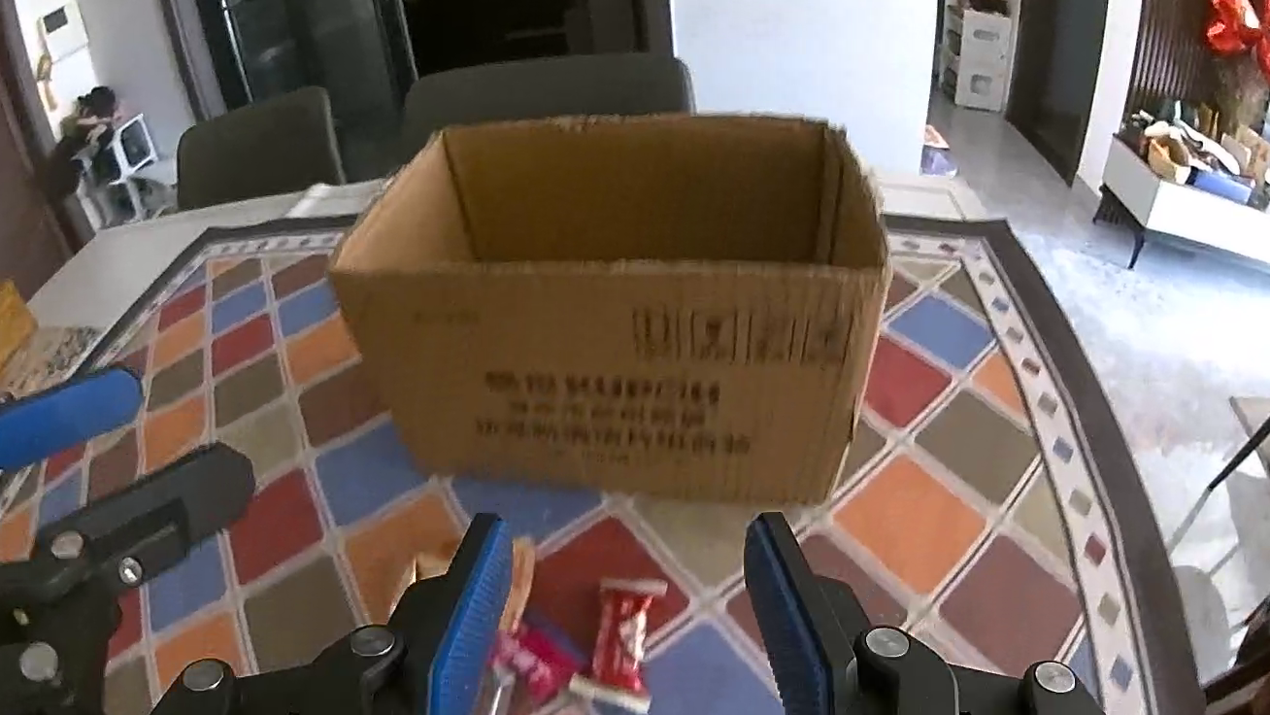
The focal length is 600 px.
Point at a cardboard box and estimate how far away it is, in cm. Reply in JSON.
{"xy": [617, 304], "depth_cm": 21.7}
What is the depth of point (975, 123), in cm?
262.5
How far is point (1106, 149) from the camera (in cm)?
174.1
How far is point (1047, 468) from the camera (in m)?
0.290
